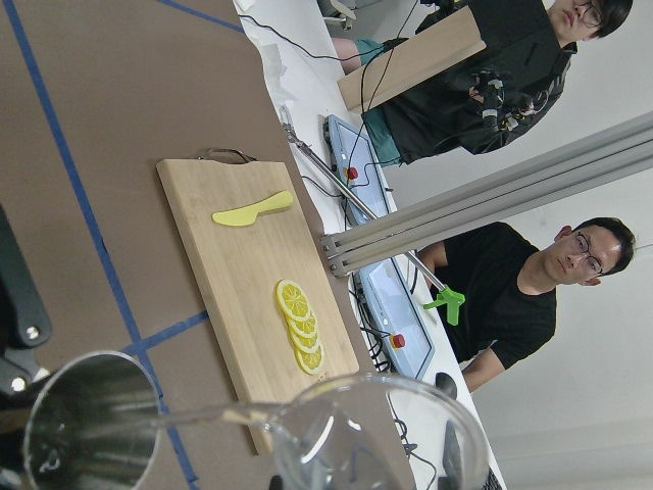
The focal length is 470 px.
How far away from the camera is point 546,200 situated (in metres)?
0.60

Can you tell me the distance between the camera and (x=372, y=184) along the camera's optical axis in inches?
48.67

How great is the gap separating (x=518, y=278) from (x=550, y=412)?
4.606ft

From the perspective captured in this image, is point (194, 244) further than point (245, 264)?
No

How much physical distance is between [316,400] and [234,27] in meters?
0.68

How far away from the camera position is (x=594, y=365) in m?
2.42

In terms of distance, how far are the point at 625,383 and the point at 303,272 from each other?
239.9 centimetres

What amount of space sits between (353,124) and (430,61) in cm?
26.2

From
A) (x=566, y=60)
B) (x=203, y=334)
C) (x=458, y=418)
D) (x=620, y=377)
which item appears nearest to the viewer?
(x=458, y=418)

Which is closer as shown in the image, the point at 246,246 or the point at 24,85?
the point at 24,85

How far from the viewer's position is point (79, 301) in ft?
1.27

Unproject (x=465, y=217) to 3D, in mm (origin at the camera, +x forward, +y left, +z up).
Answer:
(641, -187, 35)

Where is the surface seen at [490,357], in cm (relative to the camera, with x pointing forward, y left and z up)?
(157.5, -54.2, -38.2)

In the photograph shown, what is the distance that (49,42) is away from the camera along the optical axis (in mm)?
448

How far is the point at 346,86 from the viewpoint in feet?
4.41

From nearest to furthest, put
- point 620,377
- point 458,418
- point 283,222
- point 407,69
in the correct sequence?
point 458,418 → point 283,222 → point 407,69 → point 620,377

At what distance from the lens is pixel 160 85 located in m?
0.56

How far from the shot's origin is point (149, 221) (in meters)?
0.48

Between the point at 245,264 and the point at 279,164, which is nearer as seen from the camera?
the point at 245,264

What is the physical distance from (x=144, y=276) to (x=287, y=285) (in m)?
0.20

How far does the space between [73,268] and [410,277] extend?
1.04 m

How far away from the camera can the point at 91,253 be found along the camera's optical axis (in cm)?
41.2

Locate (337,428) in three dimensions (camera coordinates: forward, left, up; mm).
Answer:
(216, -4, -85)
